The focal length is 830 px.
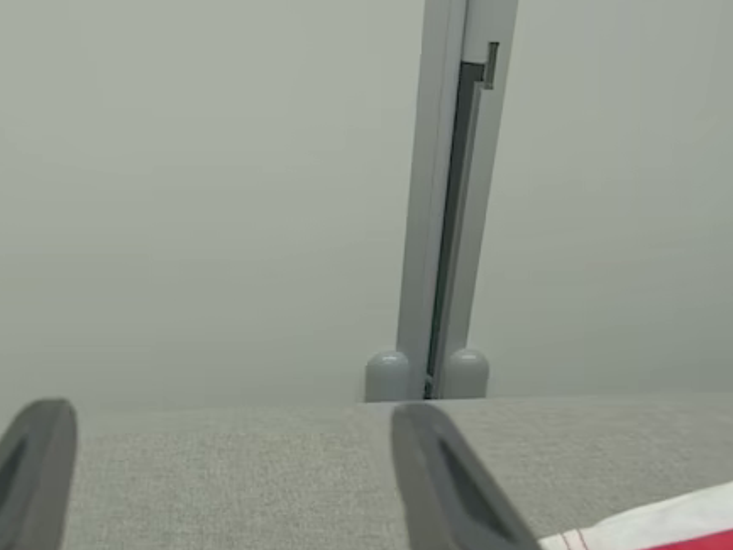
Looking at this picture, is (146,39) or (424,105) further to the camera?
(424,105)

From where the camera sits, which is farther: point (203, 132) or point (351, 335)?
point (351, 335)

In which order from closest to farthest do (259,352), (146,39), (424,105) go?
(146,39) < (424,105) < (259,352)

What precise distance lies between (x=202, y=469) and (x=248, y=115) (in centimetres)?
35.2

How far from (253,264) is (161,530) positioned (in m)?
0.394

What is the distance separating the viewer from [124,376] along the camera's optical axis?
0.720m

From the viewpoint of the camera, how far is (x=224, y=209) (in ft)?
2.216

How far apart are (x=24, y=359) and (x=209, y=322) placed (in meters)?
0.169

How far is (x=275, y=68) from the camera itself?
64.1 centimetres

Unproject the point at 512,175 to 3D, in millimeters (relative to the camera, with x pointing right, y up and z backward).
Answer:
(115, 79, -702)

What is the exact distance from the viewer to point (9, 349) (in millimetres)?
694

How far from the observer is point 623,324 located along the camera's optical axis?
0.770 m

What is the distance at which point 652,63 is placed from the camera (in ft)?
2.238

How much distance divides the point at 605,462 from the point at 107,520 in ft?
0.736

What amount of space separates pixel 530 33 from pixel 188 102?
0.857ft

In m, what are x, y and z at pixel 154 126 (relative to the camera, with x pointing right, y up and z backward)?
(-0.165, 0.115, -0.642)

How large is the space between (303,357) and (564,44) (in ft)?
1.069

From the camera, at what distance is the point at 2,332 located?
687 millimetres

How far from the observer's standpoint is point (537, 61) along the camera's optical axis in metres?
0.670

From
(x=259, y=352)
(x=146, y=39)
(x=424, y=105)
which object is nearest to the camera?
(x=146, y=39)

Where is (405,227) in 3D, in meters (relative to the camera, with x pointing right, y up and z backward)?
(0.030, 0.038, -0.705)

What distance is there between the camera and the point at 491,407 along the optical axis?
1.479 feet

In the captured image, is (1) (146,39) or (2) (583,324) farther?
(2) (583,324)
